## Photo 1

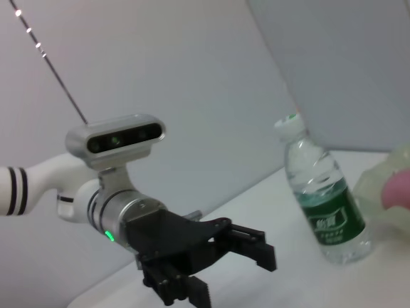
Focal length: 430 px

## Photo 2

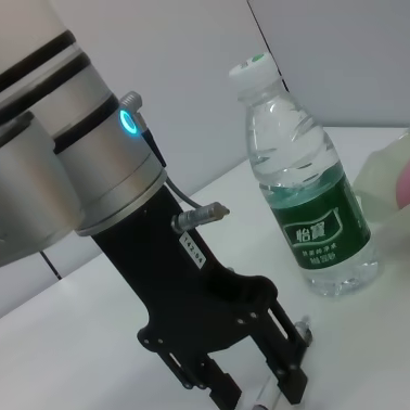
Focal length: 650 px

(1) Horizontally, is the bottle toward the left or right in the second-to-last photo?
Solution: Right
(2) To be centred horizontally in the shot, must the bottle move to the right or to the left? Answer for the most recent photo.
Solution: Left
